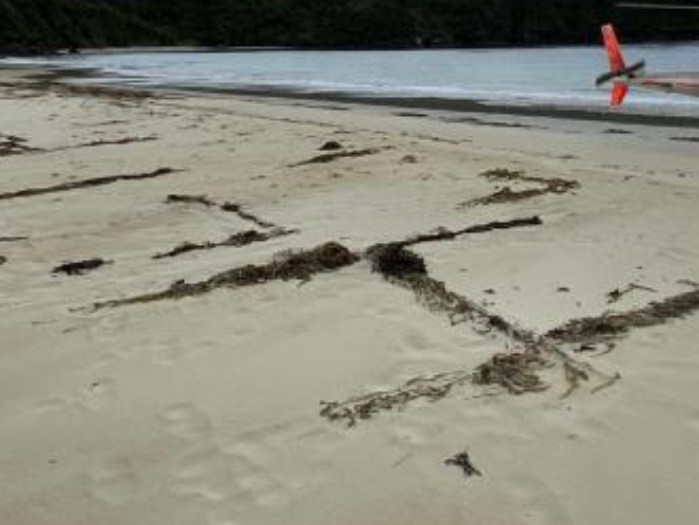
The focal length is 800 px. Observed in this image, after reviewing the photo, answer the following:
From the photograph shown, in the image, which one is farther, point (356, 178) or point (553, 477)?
point (356, 178)

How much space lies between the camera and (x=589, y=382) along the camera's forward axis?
3.88 metres

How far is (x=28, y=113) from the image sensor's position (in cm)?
1711

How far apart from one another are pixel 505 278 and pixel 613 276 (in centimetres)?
76

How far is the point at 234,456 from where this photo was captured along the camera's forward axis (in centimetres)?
340

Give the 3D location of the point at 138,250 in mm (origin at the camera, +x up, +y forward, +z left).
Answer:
(102, 6593, 1661)

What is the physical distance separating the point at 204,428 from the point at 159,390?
0.50m

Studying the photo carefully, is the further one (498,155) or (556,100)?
(556,100)

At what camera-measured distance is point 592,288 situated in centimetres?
523

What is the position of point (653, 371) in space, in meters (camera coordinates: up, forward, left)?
(-0.55, 3.97, -1.54)

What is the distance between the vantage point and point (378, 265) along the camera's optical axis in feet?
19.3

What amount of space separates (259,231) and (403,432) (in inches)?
150

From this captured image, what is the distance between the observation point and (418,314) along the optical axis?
192 inches

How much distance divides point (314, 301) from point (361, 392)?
1398 millimetres

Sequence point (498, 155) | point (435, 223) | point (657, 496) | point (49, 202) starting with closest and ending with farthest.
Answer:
point (657, 496) → point (435, 223) → point (49, 202) → point (498, 155)

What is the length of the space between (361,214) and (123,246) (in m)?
2.15

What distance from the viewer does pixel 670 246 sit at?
6153mm

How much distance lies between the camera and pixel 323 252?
6.11 meters

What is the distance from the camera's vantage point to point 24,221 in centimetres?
761

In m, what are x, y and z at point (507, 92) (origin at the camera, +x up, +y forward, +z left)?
(6.52, 29.95, -6.04)

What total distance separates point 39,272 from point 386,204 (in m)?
3.35

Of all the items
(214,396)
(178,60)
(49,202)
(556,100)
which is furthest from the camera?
(178,60)

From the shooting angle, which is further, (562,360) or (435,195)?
(435,195)
